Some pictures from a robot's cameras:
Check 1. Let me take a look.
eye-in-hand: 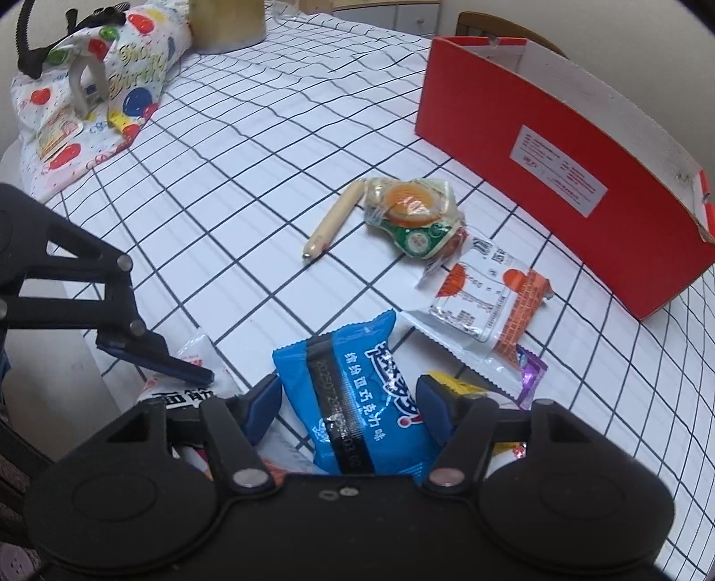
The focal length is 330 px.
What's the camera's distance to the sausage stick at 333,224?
The depth is 8.7 inches.
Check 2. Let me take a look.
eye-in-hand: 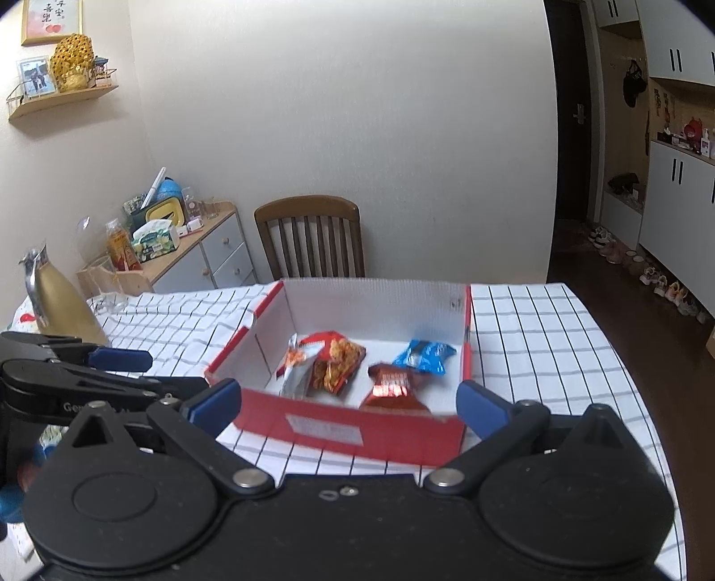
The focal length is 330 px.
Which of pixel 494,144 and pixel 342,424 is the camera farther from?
Pixel 494,144 is the more distant one.
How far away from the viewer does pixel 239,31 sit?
33.4 inches.
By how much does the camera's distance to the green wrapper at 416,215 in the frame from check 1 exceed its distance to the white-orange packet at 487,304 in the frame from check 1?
The green wrapper at 416,215 in the frame from check 1 is 1.1 inches farther back.
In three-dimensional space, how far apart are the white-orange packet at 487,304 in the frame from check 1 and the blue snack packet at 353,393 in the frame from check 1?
The distance is about 3.5 inches.
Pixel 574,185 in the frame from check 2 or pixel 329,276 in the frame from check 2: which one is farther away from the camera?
I think pixel 574,185 in the frame from check 2.
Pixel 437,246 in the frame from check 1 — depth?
Close to 8.0 inches.
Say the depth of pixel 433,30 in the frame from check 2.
The camera is 31.3 inches from pixel 433,30 in the frame from check 2.
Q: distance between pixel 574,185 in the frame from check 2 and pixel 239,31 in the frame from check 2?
That's roughly 110.5 inches.
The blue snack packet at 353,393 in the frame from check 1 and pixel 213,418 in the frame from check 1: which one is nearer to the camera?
Looks like pixel 213,418 in the frame from check 1.
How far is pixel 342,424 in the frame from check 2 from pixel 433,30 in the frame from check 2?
~46.1 inches
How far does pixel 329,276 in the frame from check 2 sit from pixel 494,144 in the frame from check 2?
About 32.3 inches.
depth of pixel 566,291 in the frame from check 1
The depth is 8.5 inches.
